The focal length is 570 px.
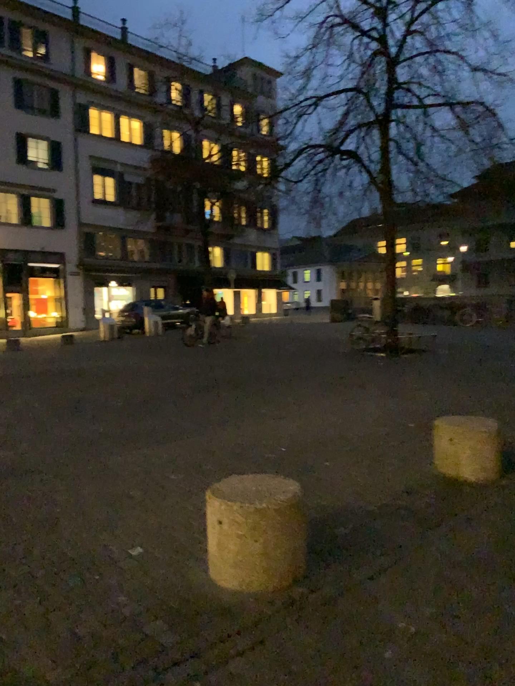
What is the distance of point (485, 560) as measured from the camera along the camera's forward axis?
9.61 ft

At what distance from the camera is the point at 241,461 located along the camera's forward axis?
4613 mm

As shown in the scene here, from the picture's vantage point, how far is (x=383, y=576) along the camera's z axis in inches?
108

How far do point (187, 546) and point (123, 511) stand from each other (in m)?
0.70

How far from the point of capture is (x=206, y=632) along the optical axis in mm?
2279

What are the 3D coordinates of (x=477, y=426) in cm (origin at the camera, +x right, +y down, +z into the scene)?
(169, 69, 435)

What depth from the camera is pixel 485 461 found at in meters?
4.28

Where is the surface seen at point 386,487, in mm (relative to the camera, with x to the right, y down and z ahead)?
(918, 1077, 4023)

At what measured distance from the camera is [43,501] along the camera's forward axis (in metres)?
3.80

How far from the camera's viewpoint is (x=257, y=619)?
2.38 metres

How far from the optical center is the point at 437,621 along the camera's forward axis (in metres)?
2.35

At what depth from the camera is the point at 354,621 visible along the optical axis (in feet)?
7.72

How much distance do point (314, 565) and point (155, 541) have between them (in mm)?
896

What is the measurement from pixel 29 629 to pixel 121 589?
43 centimetres

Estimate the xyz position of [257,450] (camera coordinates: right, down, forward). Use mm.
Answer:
(10, 986, 4887)
